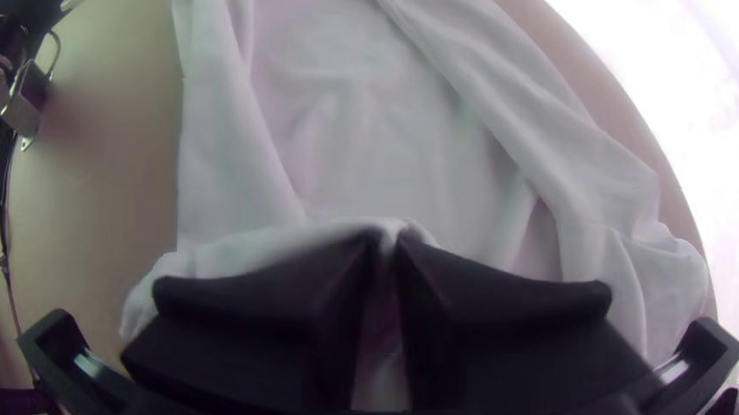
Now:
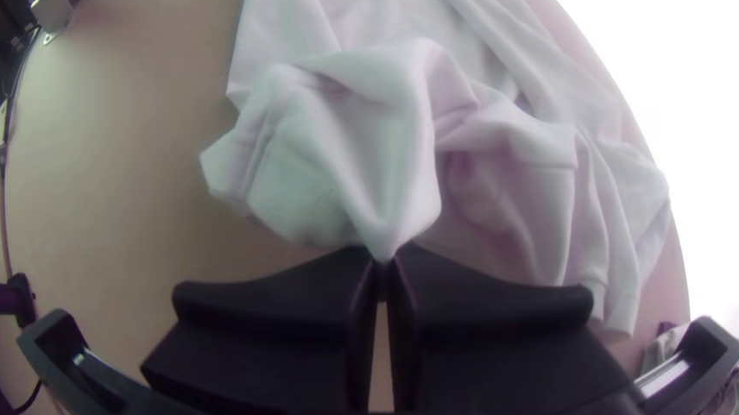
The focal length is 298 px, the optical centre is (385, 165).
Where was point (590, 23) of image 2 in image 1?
[614, 54]
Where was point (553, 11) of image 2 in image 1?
[573, 52]
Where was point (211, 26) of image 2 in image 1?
[154, 155]
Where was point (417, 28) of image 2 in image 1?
[397, 129]
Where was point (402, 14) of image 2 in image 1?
[377, 110]
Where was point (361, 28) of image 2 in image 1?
[322, 144]
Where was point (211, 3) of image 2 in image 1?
[154, 120]
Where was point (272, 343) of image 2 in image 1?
on the gripper
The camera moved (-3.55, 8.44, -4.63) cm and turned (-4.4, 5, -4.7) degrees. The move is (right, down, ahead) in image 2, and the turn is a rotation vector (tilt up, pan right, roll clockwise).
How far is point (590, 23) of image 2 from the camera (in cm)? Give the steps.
Same point in image 1: (614, 54)
Lens distortion: too large to triangulate
Depth by eye ≈ 37.2 cm
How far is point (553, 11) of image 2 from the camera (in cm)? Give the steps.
Same point in image 1: (573, 52)
Lens distortion: too large to triangulate
Depth by eye ≈ 33.2 cm
